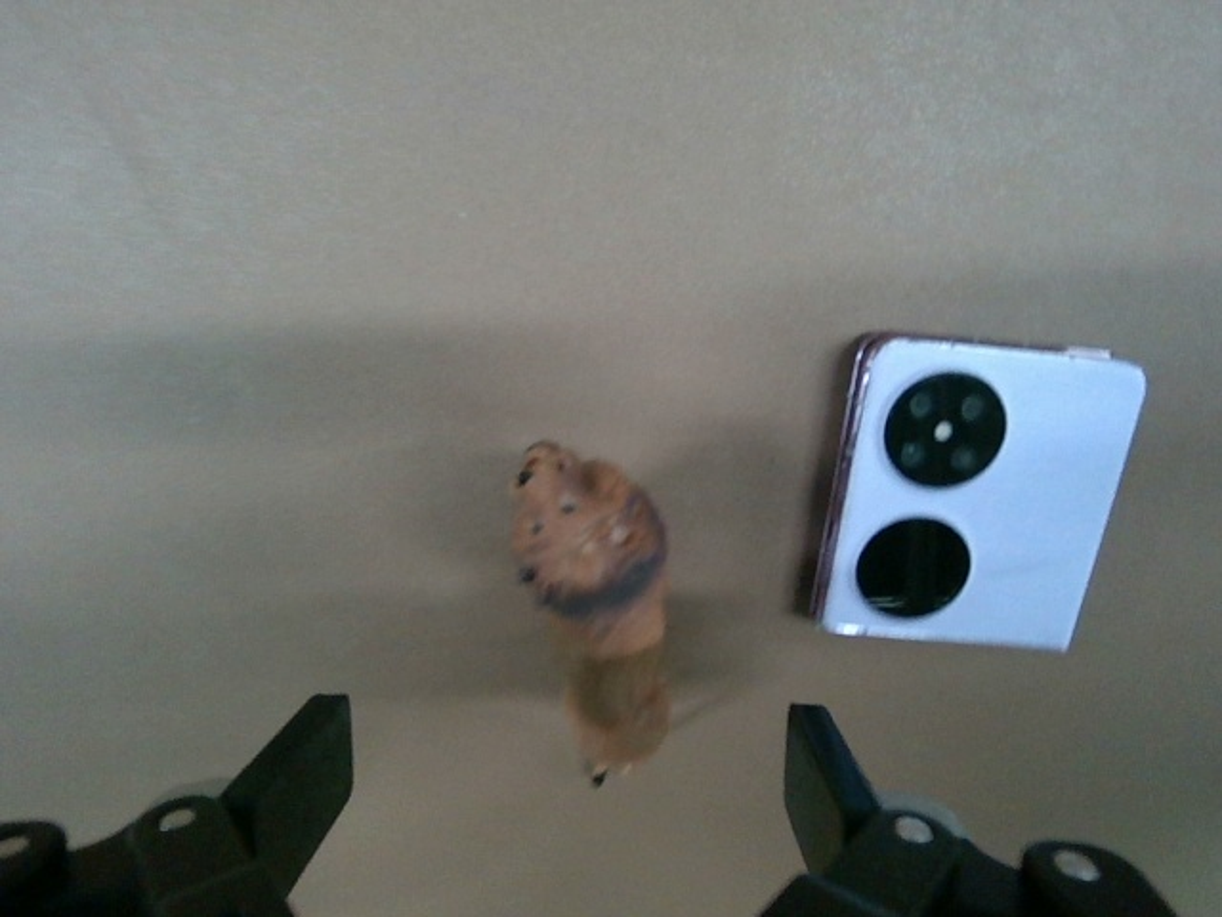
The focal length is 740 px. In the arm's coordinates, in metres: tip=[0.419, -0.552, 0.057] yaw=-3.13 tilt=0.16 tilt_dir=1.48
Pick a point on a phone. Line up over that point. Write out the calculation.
Phone: at (982, 453)
Spot straight below the gripper: (576, 698)
Offset right in the picture ≈ 0.108 m
Offset up in the picture ≈ 0.055 m
Picture right, in the arm's axes = (cos(yaw), sin(yaw)) = (cos(-3.13), sin(-3.13)) = (-1.000, -0.012)
Picture up, in the arm's axes = (-sin(yaw), cos(yaw)) = (0.012, -1.000)
Move = offset right · picture right + offset up · picture up = 0.108 · (-1.000, -0.012) + 0.055 · (0.012, -1.000) = (-0.107, -0.056) m
Target = tip + move = (0.419, -0.552) + (-0.107, -0.056) = (0.312, -0.608) m
Distance to move = √((-0.107)² + (-0.056)²) = 0.121 m
Lined up already (within 0.02 m)? 0.121 ≥ 0.02, so no
